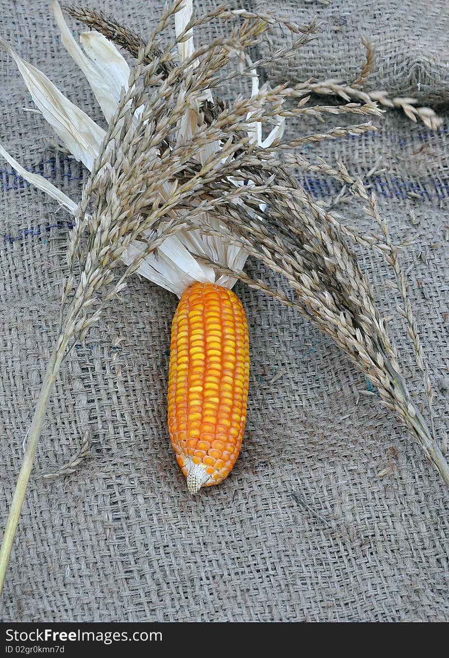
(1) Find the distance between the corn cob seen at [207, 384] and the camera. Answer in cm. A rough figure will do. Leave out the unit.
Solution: 66
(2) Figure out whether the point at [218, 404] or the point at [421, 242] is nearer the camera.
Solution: point at [218, 404]
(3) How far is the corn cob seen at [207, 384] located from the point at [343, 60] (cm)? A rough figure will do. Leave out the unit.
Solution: 33
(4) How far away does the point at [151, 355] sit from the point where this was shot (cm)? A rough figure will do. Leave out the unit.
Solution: 72
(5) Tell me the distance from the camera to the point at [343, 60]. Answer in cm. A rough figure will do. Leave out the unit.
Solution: 81
